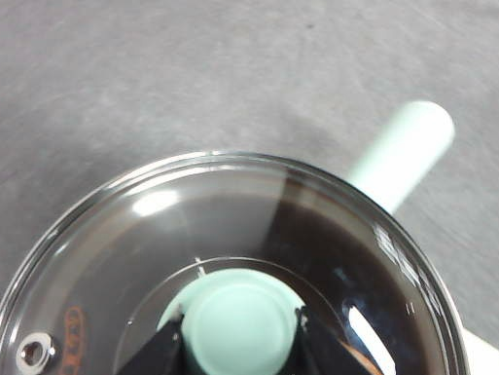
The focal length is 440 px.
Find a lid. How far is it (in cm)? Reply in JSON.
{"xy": [187, 218], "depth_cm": 17.9}
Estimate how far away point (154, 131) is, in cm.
35.4
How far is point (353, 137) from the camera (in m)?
0.356
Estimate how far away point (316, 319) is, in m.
0.112
